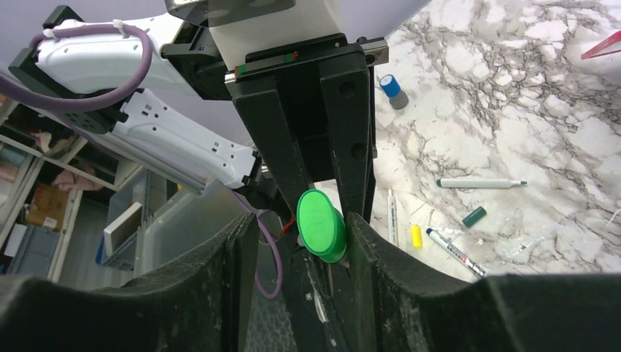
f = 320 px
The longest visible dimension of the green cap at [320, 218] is 1.3 inches.
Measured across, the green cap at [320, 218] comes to 0.7 inches.
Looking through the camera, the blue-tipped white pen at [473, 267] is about 15.3 inches away.
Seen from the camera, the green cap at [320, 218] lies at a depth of 5.1 inches.
